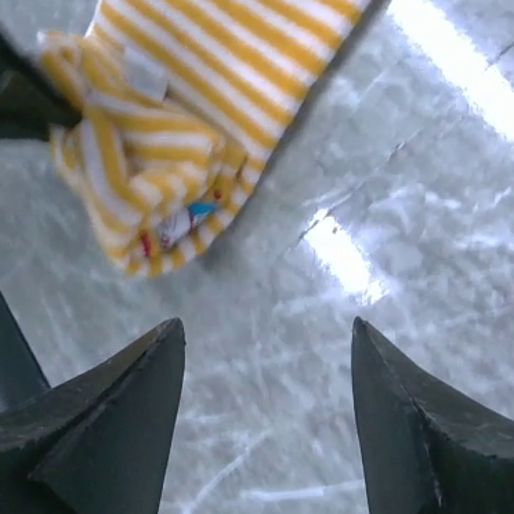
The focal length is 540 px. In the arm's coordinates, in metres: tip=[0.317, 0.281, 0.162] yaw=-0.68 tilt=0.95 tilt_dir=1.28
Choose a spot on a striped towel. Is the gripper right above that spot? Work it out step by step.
Striped towel: at (213, 33)
Going straight down, the gripper lands at: (414, 297)
Offset right in the image ≈ -0.117 m
Offset up in the image ≈ 0.155 m
Image right, in the arm's axes = (cos(yaw), sin(yaw)) = (cos(-0.68), sin(-0.68)) = (0.778, -0.629)
Image up, in the arm's axes = (-sin(yaw), cos(yaw)) = (0.629, 0.778)
Move = offset right × image right + offset up × image up = -0.117 × (0.778, -0.629) + 0.155 × (0.629, 0.778) = (0.006, 0.194) m
New position = tip + move = (0.317, 0.281) + (0.006, 0.194) = (0.323, 0.475) m
Distance to move = √(0.006² + 0.194²) = 0.194 m
Lined up (within 0.02 m)? 0.194 ≥ 0.02, so no
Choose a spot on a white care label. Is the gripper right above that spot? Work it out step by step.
White care label: at (145, 75)
Going straight down, the gripper lands at: (414, 297)
Offset right in the image ≈ -0.163 m
Offset up in the image ≈ 0.135 m
Image right, in the arm's axes = (cos(yaw), sin(yaw)) = (cos(-0.68), sin(-0.68)) = (0.778, -0.629)
Image up, in the arm's axes = (-sin(yaw), cos(yaw)) = (0.629, 0.778)
Move = offset right × image right + offset up × image up = -0.163 × (0.778, -0.629) + 0.135 × (0.629, 0.778) = (-0.042, 0.208) m
New position = tip + move = (0.317, 0.281) + (-0.042, 0.208) = (0.275, 0.489) m
Distance to move = √((-0.042)² + 0.208²) = 0.212 m
Lined up (within 0.02 m)? 0.212 ≥ 0.02, so no
